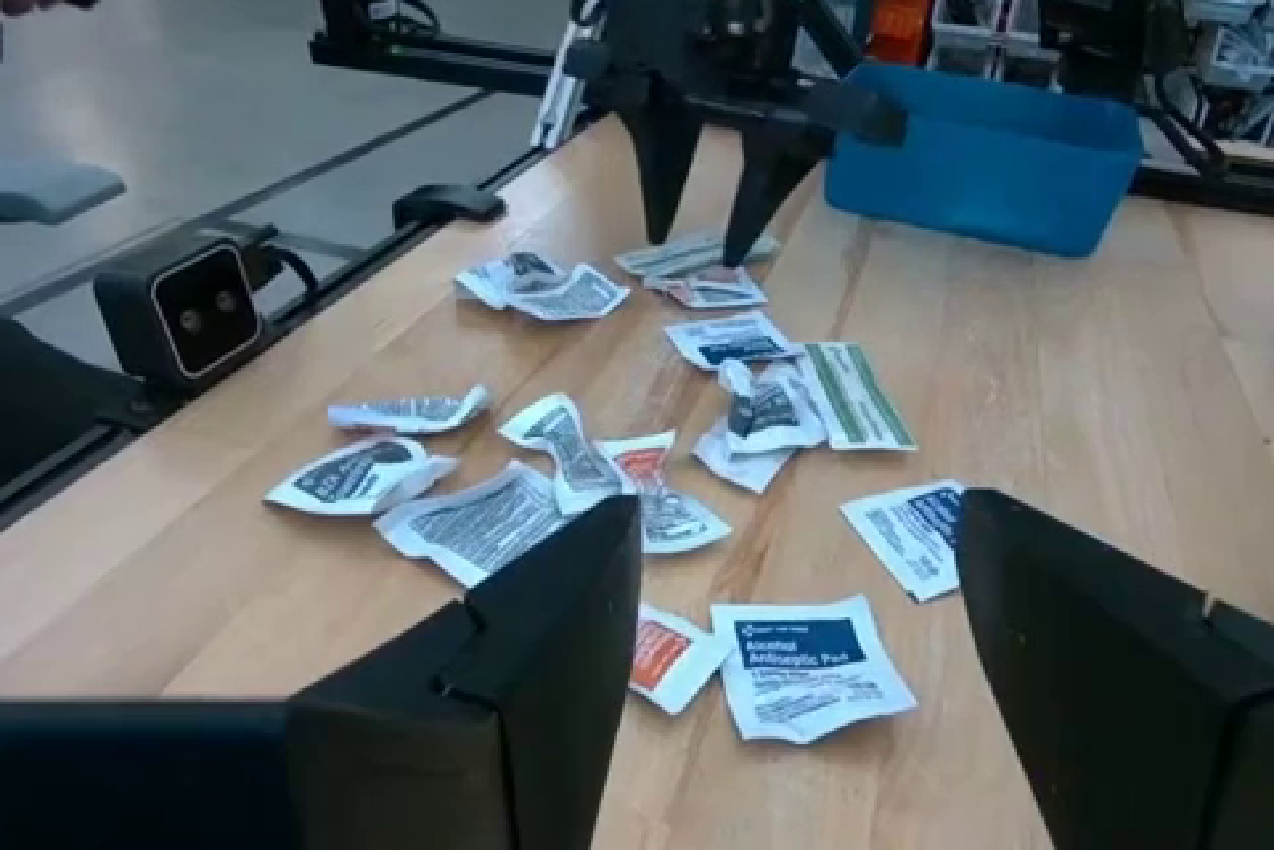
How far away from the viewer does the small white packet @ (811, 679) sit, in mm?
~243 millimeters

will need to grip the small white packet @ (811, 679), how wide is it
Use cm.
~5 centimeters

